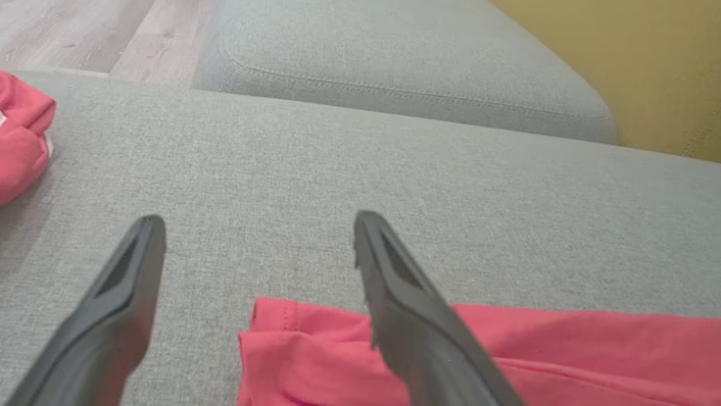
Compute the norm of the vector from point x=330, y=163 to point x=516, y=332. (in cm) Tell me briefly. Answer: The actual distance between point x=330, y=163 and point x=516, y=332 is close to 16.4 cm.
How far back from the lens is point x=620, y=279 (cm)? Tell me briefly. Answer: Measured from the camera, point x=620, y=279 is 30.9 cm away.
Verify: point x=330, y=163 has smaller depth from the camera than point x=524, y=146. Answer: yep
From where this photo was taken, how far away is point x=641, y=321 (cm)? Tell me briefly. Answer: Point x=641, y=321 is at a depth of 25.7 cm.
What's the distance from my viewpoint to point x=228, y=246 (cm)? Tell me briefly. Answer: Point x=228, y=246 has a depth from the camera of 24.8 cm.
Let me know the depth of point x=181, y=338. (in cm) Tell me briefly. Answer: Point x=181, y=338 is at a depth of 19.9 cm.
